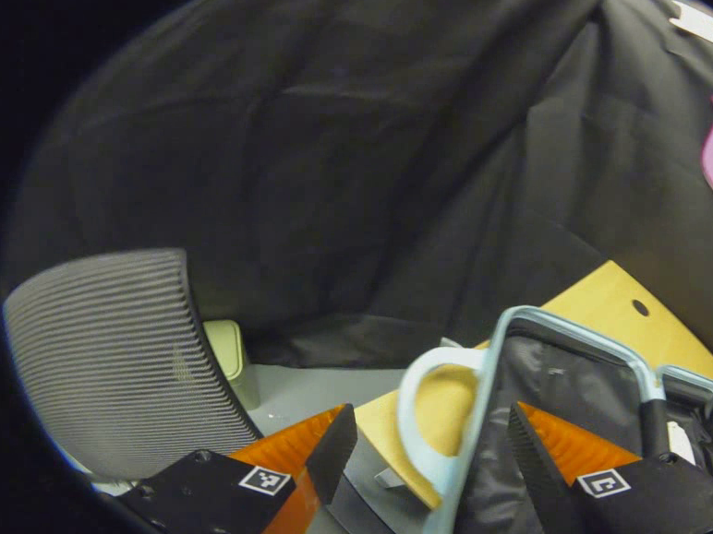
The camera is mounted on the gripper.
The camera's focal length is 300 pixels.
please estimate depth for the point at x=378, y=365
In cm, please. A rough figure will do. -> Maybe 109cm.
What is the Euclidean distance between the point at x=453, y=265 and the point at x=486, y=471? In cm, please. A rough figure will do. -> Best guess: 76cm.
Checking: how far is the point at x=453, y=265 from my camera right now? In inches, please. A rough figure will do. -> The point at x=453, y=265 sits about 35in away.
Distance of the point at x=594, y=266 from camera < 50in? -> yes
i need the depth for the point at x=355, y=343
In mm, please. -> The point at x=355, y=343 sits about 1032mm away.
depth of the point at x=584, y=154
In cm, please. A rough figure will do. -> 56cm or so.
